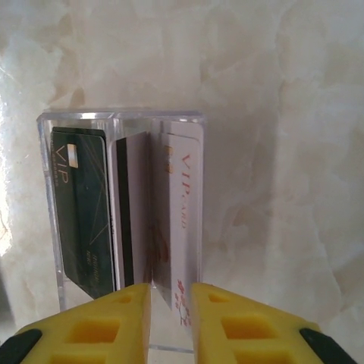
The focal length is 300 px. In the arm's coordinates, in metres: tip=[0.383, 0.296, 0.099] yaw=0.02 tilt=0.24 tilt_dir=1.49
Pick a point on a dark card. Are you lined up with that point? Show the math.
Dark card: pixel (82, 220)
Spot straight below the gripper: (168, 246)
Error right in the image ≈ -0.042 m
Error up in the image ≈ 0.007 m
Image right, in the arm's axes = (cos(yaw), sin(yaw)) = (cos(0.02), sin(0.02)) = (1.000, 0.020)
Image up, in the arm's axes = (-sin(yaw), cos(yaw)) = (-0.020, 1.000)
Move = error right × image right + error up × image up = -0.042 × (1.000, 0.020) + 0.007 × (-0.020, 1.000) = (-0.042, 0.006) m
New position = tip + move = (0.383, 0.296) + (-0.042, 0.006) = (0.341, 0.302) m
Length of the move = √((-0.042)² + 0.006²) = 0.042 m
Lined up (within 0.02 m)? 0.042 ≥ 0.02, so no
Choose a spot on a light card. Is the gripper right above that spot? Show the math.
Light card: pixel (181, 197)
Spot straight below the gripper: (168, 246)
Error right in the image ≈ 0.004 m
Error up in the image ≈ 0.024 m
Image right, in the arm's axes = (cos(yaw), sin(yaw)) = (cos(0.02), sin(0.02)) = (1.000, 0.020)
Image up, in the arm's axes = (-sin(yaw), cos(yaw)) = (-0.020, 1.000)
Move = error right × image right + error up × image up = 0.004 × (1.000, 0.020) + 0.024 × (-0.020, 1.000) = (0.004, 0.024) m
New position = tip + move = (0.383, 0.296) + (0.004, 0.024) = (0.387, 0.320) m
Length of the move = √(0.004² + 0.024²) = 0.024 m
Lined up (within 0.02 m)? 0.024 ≥ 0.02, so no
